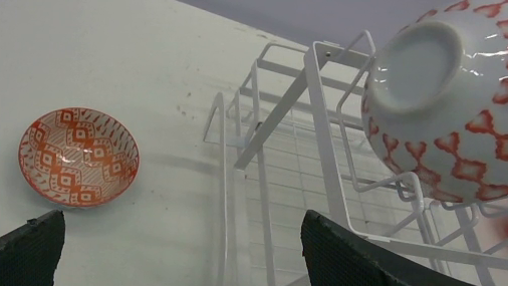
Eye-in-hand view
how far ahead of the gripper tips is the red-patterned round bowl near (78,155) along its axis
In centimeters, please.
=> About 23.0 cm along the axis.
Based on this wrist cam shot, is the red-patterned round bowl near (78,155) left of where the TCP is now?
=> Yes.
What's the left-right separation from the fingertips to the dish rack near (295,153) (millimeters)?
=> Just about 146 mm to the right.
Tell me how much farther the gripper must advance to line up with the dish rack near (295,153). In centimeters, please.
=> About 31.2 cm along the axis.
